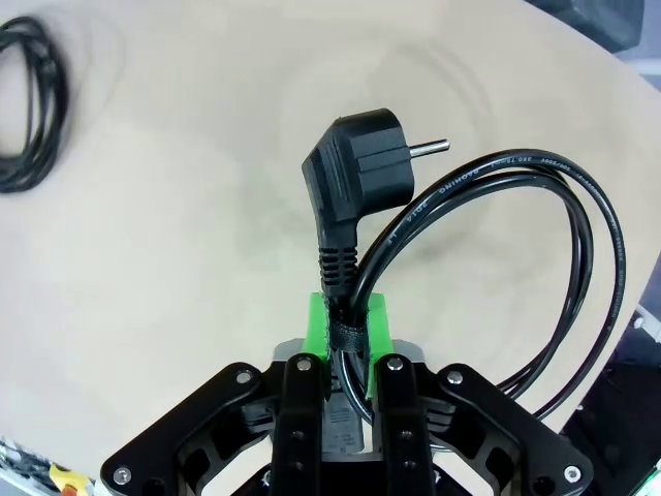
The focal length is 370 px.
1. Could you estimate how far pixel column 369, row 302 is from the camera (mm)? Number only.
143
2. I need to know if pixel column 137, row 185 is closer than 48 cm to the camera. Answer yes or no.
yes
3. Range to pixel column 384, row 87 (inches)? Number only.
8.1
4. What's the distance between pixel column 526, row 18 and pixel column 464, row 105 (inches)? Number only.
3.2
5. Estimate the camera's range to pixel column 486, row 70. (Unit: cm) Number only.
20.1
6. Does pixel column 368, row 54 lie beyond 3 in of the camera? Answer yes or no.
yes
